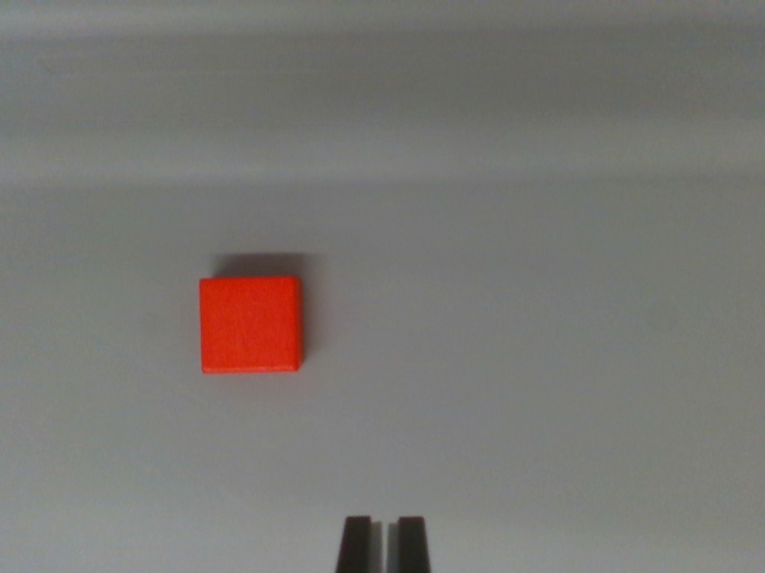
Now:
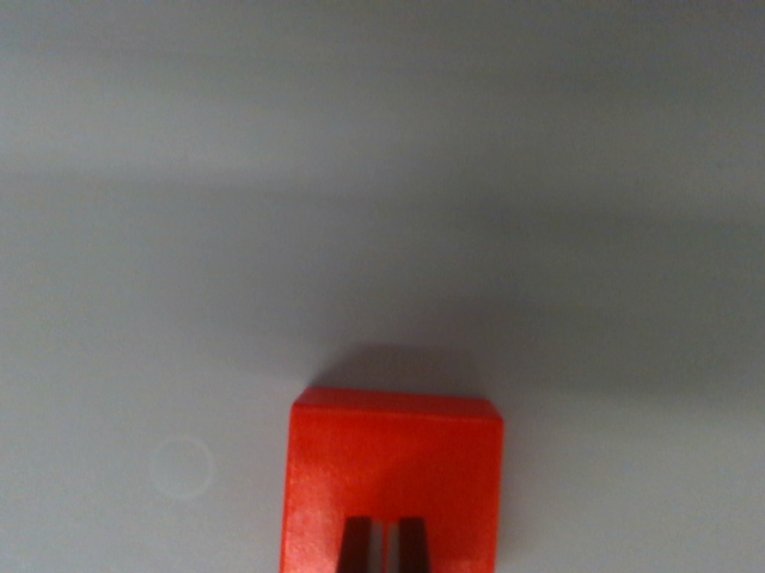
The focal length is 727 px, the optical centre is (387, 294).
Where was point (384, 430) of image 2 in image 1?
[242, 289]
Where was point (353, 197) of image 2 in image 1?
[224, 189]
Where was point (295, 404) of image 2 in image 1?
[201, 279]
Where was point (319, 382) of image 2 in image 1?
[217, 279]
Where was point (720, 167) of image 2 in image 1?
[393, 159]
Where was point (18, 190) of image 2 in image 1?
[63, 201]
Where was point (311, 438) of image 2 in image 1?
[209, 296]
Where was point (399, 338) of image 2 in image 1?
[253, 254]
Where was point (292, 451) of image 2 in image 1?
[201, 303]
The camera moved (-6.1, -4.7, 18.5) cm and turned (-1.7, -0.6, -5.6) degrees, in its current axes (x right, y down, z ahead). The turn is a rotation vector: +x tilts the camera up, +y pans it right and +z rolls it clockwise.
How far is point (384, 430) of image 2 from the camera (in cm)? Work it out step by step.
In image 1: (242, 289)
Lens distortion: small
Corrected for the turn = (242, 289) rotated by (1.7, 0.6, 5.6) degrees = (252, 254)
Disparity in y = 254 − 430 = -176 px
Pixels from centre = 254 − 294 = -40 px
Depth = (focal length × move down − pixels from centre × move ahead) ÷ disparity = (727 × (-4.7) − (-40) × 18.5) ÷ (-176) = (-3416.9 − (-740)) ÷ (-176) = -2676.9 ÷ (-176) = 15.2 cm
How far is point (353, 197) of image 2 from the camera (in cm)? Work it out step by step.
In image 1: (224, 189)
Lens distortion: small
Corrected for the turn = (224, 189) rotated by (1.7, 0.6, 5.6) degrees = (243, 152)
Disparity in x = 243 − 353 = -110 px
Pixels from centre = 243 − 387 = -144 px
Depth = (focal length × move right − pixels from centre × move ahead) ÷ disparity = (727 × (-6.1) − (-144) × 18.5) ÷ (-110) = (-4434.7 − (-2664)) ÷ (-110) = -1770.7 ÷ (-110) = 16.1 cm
